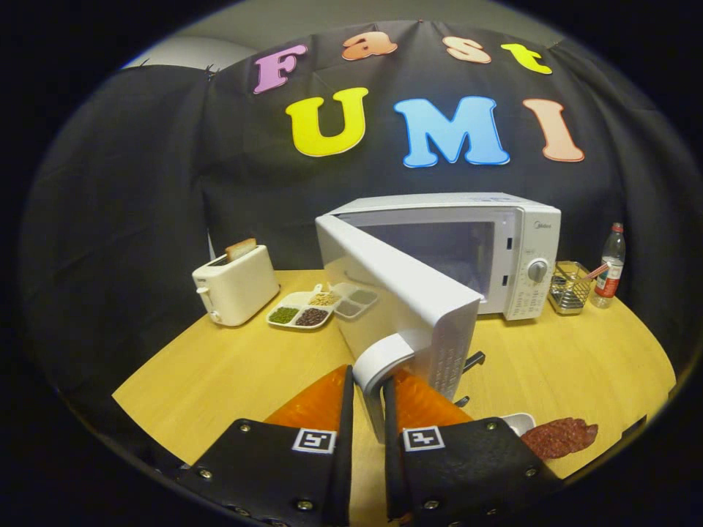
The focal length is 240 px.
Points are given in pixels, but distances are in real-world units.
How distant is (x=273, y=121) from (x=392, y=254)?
878mm

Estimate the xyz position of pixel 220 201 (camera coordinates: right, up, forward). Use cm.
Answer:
(-54.3, 29.5, 85.7)

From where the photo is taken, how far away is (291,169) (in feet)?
2.534

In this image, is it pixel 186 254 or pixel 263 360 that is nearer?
pixel 263 360

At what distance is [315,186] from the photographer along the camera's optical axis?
30.65 inches

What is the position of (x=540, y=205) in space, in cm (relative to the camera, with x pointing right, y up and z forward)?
(30.3, 11.4, 28.8)

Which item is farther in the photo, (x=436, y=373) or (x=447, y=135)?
(x=447, y=135)

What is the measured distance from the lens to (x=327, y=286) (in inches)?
26.11

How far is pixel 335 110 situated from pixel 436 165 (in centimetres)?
41.4

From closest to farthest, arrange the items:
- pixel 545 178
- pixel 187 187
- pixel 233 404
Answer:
pixel 233 404 → pixel 545 178 → pixel 187 187

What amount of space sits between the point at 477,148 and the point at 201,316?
1.232 meters

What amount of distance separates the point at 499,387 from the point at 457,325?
246 mm

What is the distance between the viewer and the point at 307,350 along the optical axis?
1.330 feet

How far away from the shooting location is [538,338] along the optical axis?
29.0cm

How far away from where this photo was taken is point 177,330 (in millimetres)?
720

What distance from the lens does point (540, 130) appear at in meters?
0.446

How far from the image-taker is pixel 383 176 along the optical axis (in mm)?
716
